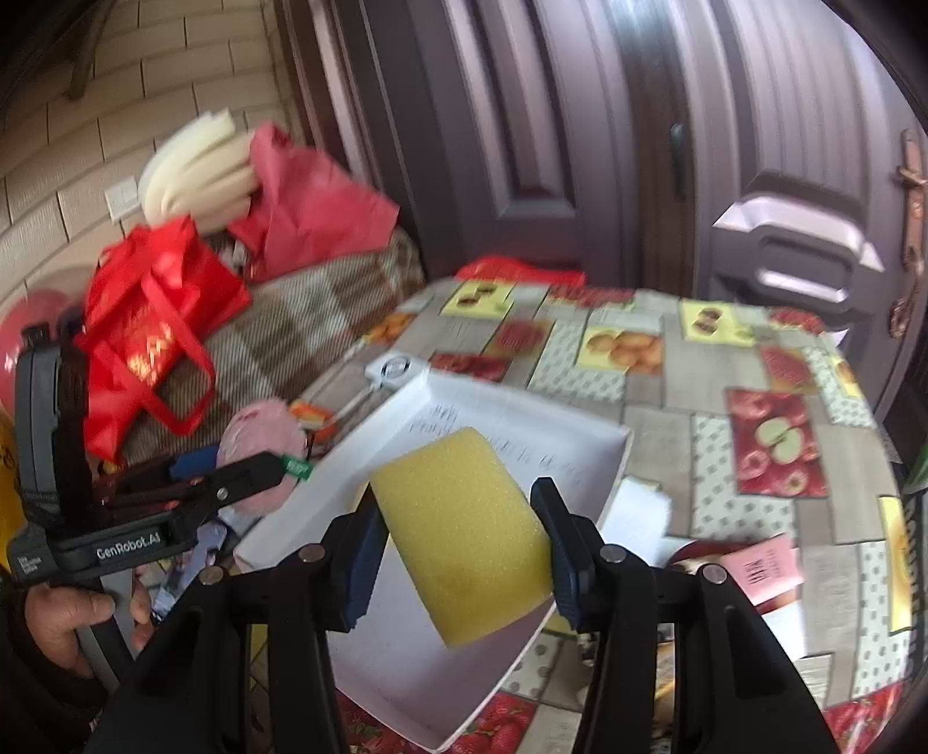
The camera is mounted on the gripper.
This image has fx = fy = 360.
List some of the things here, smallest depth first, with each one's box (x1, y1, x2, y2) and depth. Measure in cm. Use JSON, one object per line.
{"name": "red plastic bag", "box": [228, 124, 398, 281], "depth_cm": 54.8}
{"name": "red plastic bag", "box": [455, 256, 586, 287], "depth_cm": 91.5}

